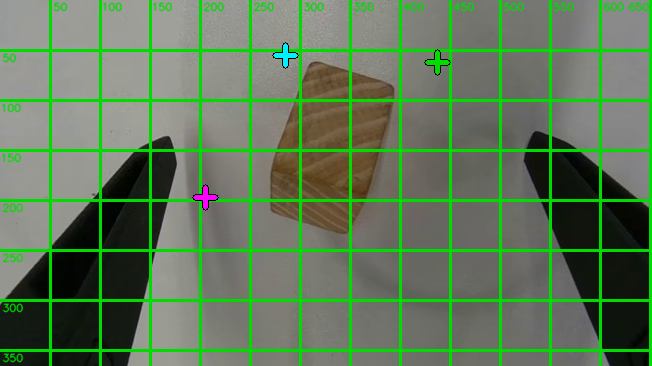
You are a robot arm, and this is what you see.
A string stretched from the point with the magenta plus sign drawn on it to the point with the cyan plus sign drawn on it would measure 5 cm.
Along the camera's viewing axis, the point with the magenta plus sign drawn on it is 15 cm out.
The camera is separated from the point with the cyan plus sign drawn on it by 13 cm.
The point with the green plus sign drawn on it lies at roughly 12 cm from the camera.
